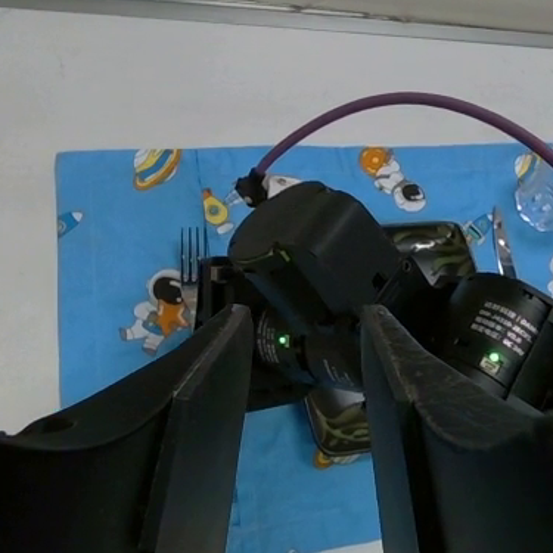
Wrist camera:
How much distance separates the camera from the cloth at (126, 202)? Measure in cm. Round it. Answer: 51 cm
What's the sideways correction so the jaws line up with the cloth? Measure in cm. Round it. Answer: left by 17 cm
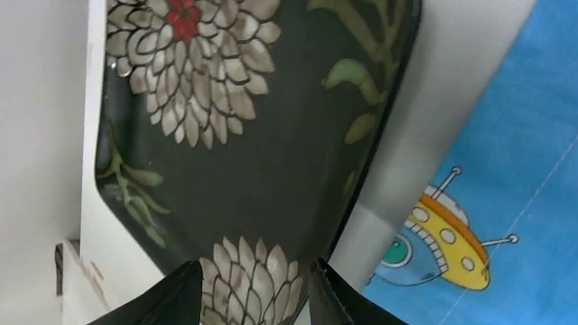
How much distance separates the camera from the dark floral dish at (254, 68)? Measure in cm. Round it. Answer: 18 cm
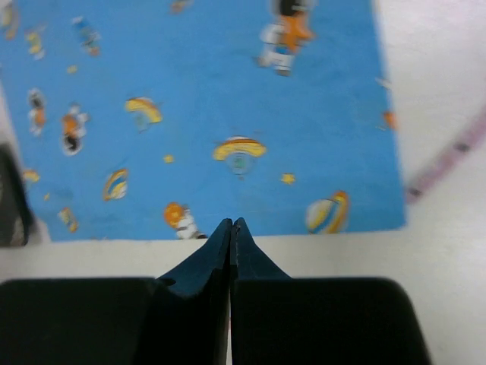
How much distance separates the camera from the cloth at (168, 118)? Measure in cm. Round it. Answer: 34 cm
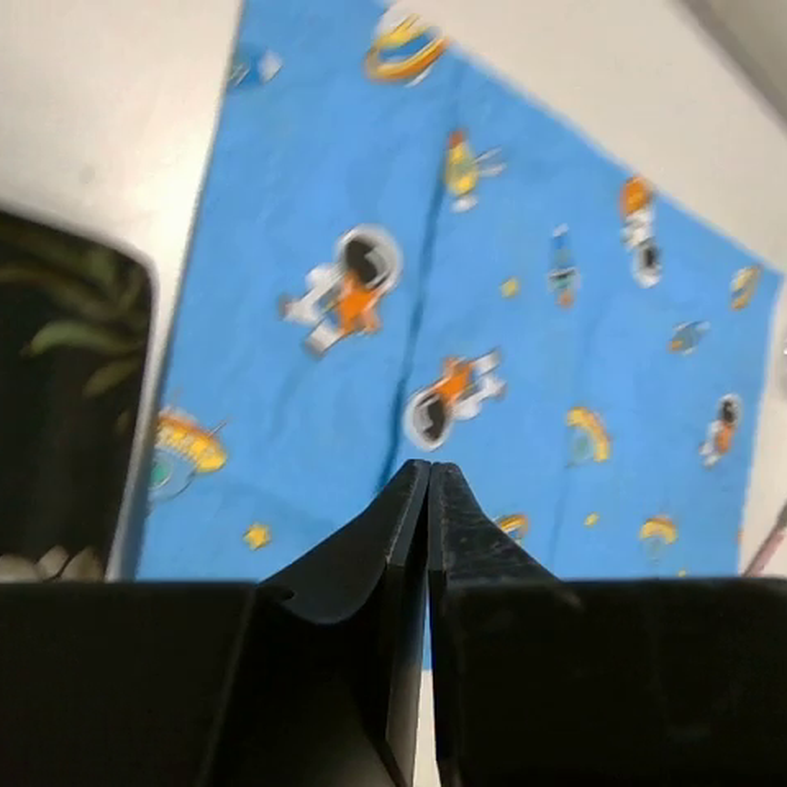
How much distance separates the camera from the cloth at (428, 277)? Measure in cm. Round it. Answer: 36 cm
